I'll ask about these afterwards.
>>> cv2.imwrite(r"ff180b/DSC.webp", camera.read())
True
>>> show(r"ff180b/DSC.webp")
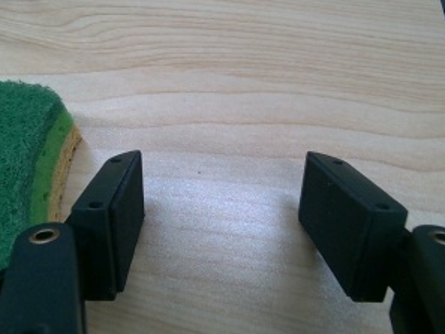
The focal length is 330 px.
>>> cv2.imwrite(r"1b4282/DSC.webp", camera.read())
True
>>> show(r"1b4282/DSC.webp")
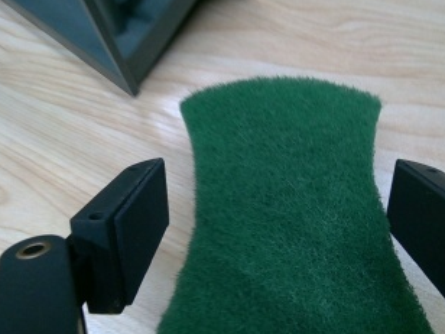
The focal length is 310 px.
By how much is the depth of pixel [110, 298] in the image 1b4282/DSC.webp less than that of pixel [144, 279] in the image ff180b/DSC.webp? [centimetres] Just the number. 3
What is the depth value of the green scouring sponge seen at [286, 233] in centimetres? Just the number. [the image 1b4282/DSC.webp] 9
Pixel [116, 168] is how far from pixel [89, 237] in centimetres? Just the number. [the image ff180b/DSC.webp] 2
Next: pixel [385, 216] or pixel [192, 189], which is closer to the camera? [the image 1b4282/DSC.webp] pixel [385, 216]
